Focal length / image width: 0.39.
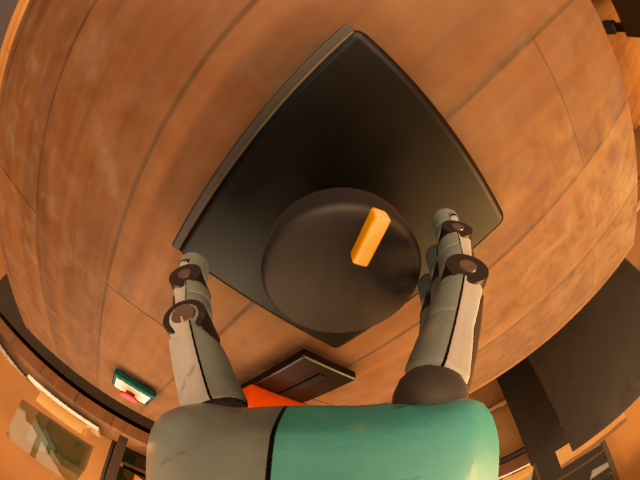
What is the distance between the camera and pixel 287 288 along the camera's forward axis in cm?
10.0

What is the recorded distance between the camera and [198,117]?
5.30 inches

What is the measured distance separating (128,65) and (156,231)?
134mm

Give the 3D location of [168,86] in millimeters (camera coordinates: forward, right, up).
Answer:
(122, -100, 101)

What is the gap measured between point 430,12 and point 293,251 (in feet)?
0.547

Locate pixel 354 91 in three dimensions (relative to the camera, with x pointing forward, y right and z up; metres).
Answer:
(0.107, 0.017, 0.073)

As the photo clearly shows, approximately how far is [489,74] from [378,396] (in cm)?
40.3

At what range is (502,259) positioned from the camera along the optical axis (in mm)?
193

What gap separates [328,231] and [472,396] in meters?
1.531

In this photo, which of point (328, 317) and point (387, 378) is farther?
point (387, 378)

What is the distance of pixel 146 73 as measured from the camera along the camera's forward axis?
114 mm

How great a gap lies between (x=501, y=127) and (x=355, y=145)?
0.119 m

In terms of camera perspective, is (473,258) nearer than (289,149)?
Yes

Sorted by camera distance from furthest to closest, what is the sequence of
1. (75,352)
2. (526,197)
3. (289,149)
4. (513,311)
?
(75,352) > (513,311) > (526,197) > (289,149)

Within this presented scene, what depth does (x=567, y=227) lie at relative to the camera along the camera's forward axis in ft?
0.575

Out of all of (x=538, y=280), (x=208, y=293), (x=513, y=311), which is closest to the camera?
(x=208, y=293)

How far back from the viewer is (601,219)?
0.169 m

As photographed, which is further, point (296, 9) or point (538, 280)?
point (538, 280)

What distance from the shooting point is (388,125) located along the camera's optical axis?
4.55 inches

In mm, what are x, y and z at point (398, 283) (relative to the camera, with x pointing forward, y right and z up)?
(100, 33, -18)

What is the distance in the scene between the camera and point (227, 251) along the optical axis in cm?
15.3

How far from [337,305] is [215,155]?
4.77 inches

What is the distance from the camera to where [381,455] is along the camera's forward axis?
0.077 ft
